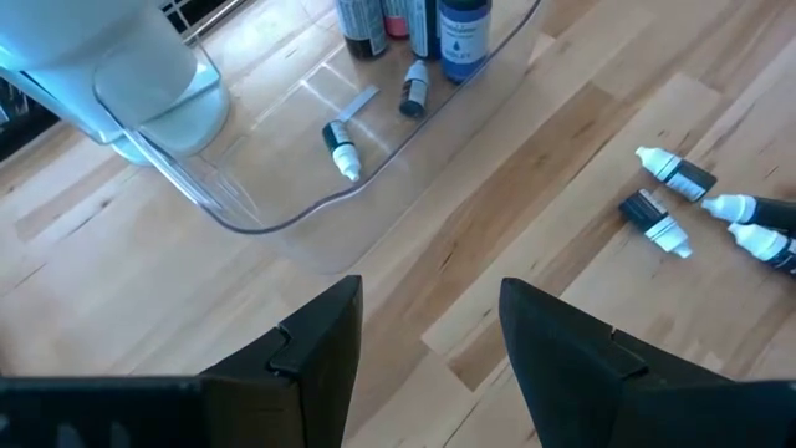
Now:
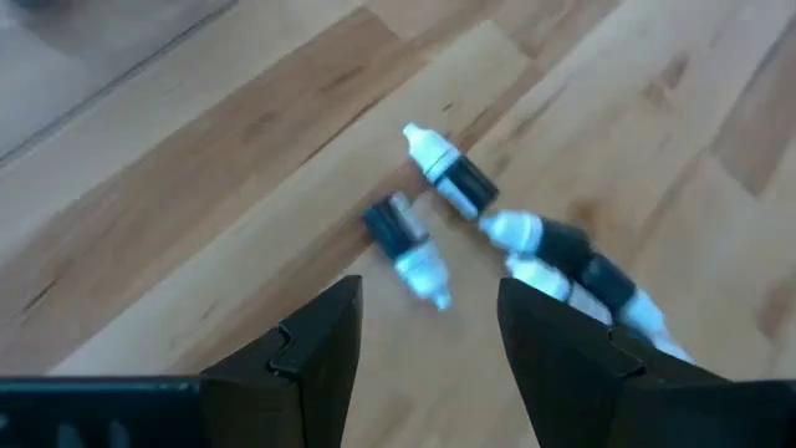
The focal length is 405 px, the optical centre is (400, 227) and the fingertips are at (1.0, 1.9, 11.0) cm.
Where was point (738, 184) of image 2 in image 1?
out of view
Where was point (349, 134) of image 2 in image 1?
[597, 160]
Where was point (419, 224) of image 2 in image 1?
[660, 205]
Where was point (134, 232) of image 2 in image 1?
[485, 225]
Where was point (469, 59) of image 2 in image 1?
[670, 101]
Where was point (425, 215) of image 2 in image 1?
[663, 200]
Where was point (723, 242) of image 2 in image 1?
out of view
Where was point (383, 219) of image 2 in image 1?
[634, 205]
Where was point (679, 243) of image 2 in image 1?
out of view
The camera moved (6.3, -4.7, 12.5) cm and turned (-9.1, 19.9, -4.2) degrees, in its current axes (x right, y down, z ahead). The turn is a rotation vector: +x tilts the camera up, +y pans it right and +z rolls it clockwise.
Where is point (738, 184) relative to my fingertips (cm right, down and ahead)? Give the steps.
In image 1: out of view, so can't triangulate
Depth by eye ~ 23.7 cm
Right of the camera ~ 20.1 cm
Down from the camera ~ -2.6 cm
From the fingertips = (right, down, depth) - fingertips = (20.1, -2.6, 23.7) - (1.0, 1.9, 11.0) = (19.1, -4.5, 12.7) cm
Is that point where the fingertips would close? no
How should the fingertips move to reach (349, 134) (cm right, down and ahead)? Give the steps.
In image 1: (597, 160)
Lens distortion: small
Corrected for the turn = (597, 160) rotated by (9.1, -19.9, 4.2) degrees = (453, 110)
Shift in x = 453 - 349 = 104 px
Pixels from centre = 453 - 400 = 53 px
Depth = (focal length * move right - pixels from centre * move ahead) / shift = (405 * 6.3 - 53 * 12.5) / 104 = (2551.5 - 662.5) / 104 = 1889 / 104 = 18.2 cm
Right of the camera = (x - centre x) * depth / focal length = (349 - 400) * 18.2 / 405 = -2.3 cm
Down from the camera = (y - centre y) * depth / focal length = (134 - 227) * 18.2 / 405 = -4.2 cm
From the fingertips = (right, down, depth) - fingertips = (-2.3, -4.2, 18.2) - (1.0, 1.9, 11.0) = (-3.3, -6.1, 7.2) cm
Is that point where the fingertips would close? no
